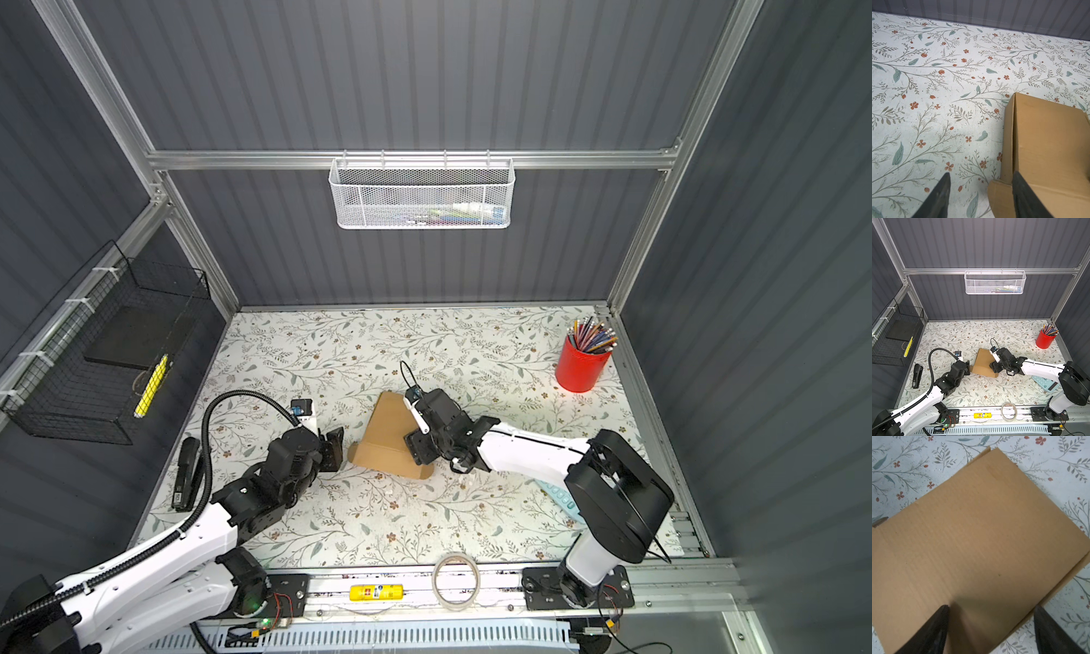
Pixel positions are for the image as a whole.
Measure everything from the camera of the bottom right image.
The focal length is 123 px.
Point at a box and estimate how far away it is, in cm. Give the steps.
Location: (970, 541)
Endpoints: (908, 506), (1016, 627)
Apparent span = √((1016 - 908)² + (627 - 506)²) = 162 px
Real span ≈ 14.4 cm
Distance from the camera = focal length · real span / apparent span = 123 · 14.4 / 162 = 10.9 cm
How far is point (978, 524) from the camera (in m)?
0.117
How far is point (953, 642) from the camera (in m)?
0.094
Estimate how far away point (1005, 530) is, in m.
0.115
